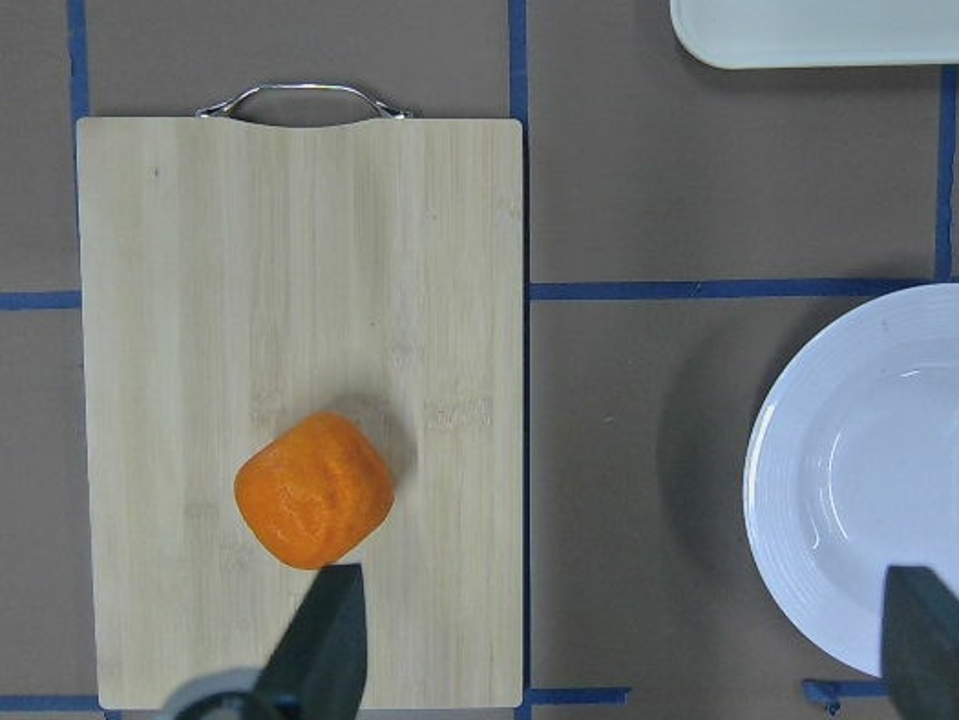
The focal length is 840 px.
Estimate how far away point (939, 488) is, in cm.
48.7
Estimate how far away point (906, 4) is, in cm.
46.7
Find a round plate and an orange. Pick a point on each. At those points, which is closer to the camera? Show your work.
Round plate: pixel (937, 477), depth ≈ 48.6 cm
Orange: pixel (313, 492), depth ≈ 42.4 cm
Comparison: 42.4 < 48.6
Closer to the camera: orange
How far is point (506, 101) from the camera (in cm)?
47.0
